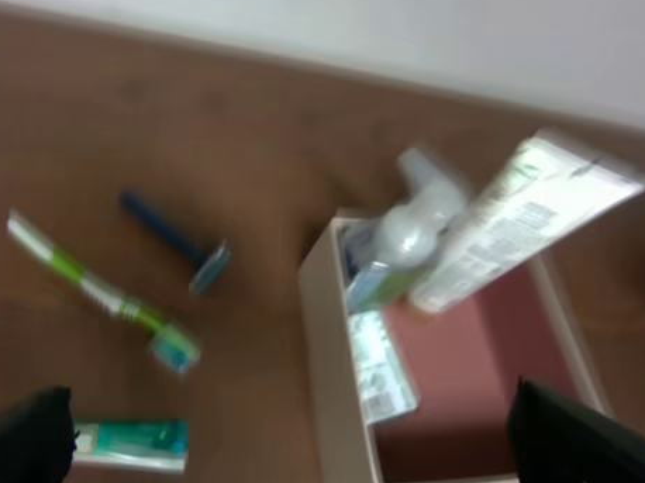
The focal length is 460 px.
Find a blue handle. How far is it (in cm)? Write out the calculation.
Location: (130, 200)
Edge pixels: (121, 194), (203, 263)
Apparent span = sqrt((203 - 121)^2 + (263 - 194)^2) = 107 px
Physical span ≈ 9.7 cm
Distance from the camera = focal length * physical span / apparent span = 460 * 9.7 / 107 = 41.7 cm
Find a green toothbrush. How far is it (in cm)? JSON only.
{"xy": [173, 348], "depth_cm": 35.3}
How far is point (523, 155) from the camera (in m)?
0.278
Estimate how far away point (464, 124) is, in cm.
60.9
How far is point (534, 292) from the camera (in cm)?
38.8
